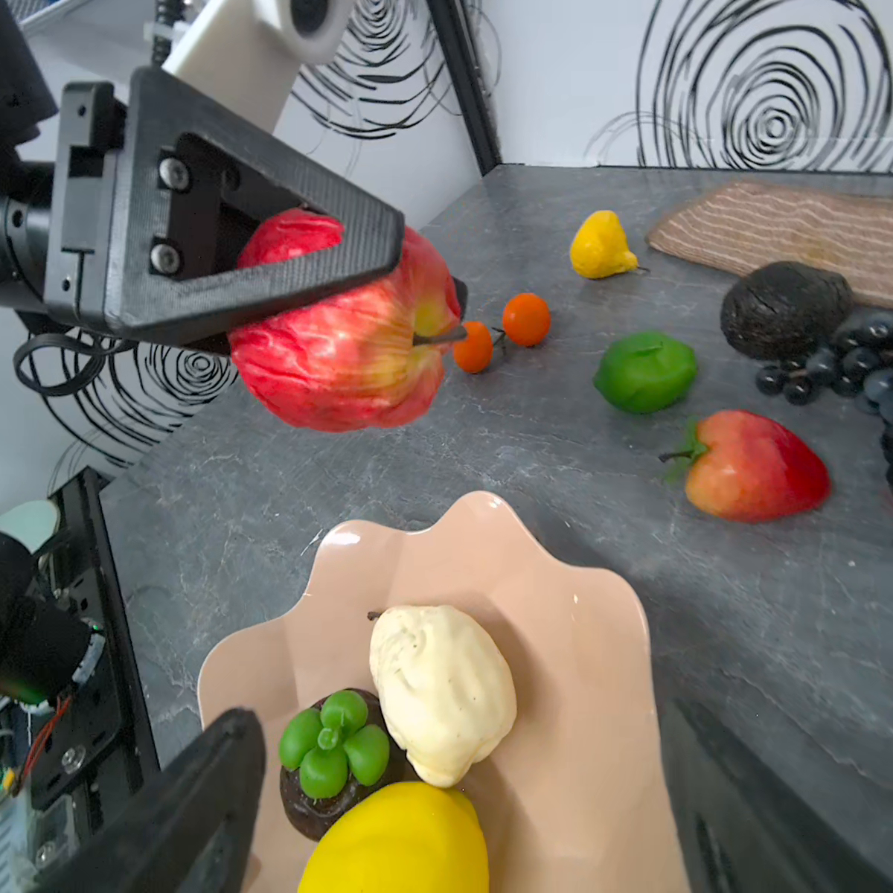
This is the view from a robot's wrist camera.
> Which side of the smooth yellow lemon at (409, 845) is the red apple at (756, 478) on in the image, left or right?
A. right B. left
A
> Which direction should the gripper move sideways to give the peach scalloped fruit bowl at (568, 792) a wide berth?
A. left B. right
A
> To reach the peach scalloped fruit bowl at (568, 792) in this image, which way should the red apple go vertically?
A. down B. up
A
